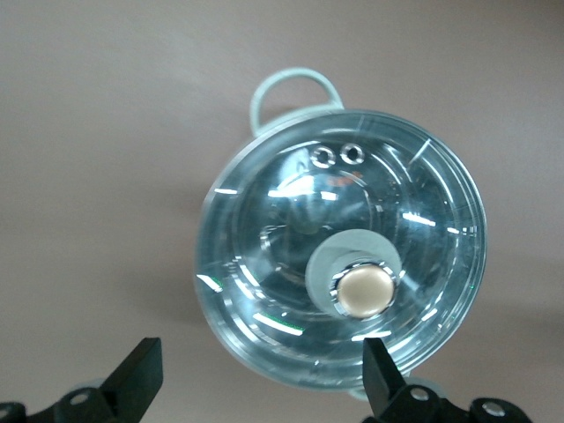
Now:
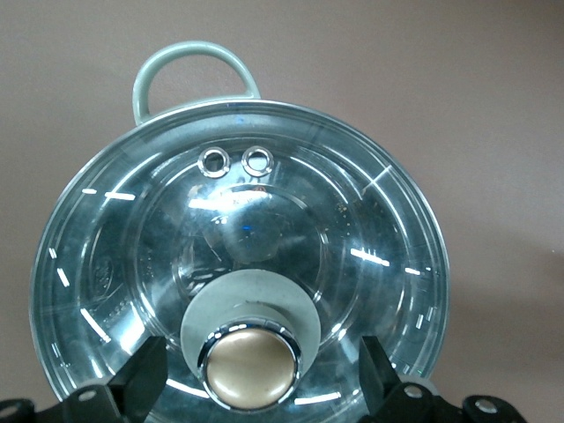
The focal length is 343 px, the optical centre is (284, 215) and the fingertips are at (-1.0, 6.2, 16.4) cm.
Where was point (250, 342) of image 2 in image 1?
[365, 273]
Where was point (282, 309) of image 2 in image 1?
[376, 254]
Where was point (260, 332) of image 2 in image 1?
[371, 267]
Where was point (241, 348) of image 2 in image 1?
[361, 278]
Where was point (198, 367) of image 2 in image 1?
[331, 294]
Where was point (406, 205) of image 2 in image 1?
[451, 176]
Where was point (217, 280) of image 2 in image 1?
[330, 238]
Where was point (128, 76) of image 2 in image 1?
[210, 87]
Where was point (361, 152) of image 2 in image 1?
[419, 138]
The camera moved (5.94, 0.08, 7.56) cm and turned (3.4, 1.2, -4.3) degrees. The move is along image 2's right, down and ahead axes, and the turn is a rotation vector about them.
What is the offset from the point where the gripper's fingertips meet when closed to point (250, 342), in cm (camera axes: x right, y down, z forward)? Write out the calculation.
Match in image 1: (365, 273)
Lens distortion: small
Corrected for the turn = (365, 273) rotated by (-3.4, -1.2, 4.3) degrees = (353, 300)
Disparity in x = 353 - 250 = 103 px
Pixels from centre = 353 - 284 = 69 px
Depth = (focal length * move right - pixels from centre * move ahead) / disparity = (343 * 5.94 - 69 * 7.56) / 103 = (2037.42 - 521.64) / 103 = 1515.78 / 103 = 14.7 cm
Right of the camera = (x - centre x) * depth / focal length = (250 - 284) * 14.7 / 343 = -1.5 cm
Down from the camera = (y - centre y) * depth / focal length = (342 - 215) * 14.7 / 343 = 5.4 cm
From the fingertips = (right, down, depth) - fingertips = (-1.5, 5.4, 14.7) - (-1.0, 6.2, 16.4) = (-0.5, -0.8, -1.7) cm
Would closing now pinch that exact spot? yes
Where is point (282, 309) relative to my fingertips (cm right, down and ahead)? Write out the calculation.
Match in image 1: (376, 254)
Lens distortion: small
Corrected for the turn = (376, 254) rotated by (-3.4, -1.2, 4.3) degrees = (365, 281)
Disparity in x = 365 - 282 = 83 px
Pixels from centre = 365 - 284 = 81 px
Depth = (focal length * move right - pixels from centre * move ahead) / disparity = (343 * 5.94 - 81 * 7.56) / 83 = (2037.42 - 612.36) / 83 = 1425.06 / 83 = 17.2 cm
Right of the camera = (x - centre x) * depth / focal length = (282 - 284) * 17.2 / 343 = -0.1 cm
Down from the camera = (y - centre y) * depth / focal length = (309 - 215) * 17.2 / 343 = 4.7 cm
From the fingertips = (right, down, depth) - fingertips = (-0.1, 4.7, 17.2) - (-1.0, 6.2, 16.4) = (0.9, -1.5, 0.8) cm
Would closing now pinch that exact spot? maybe
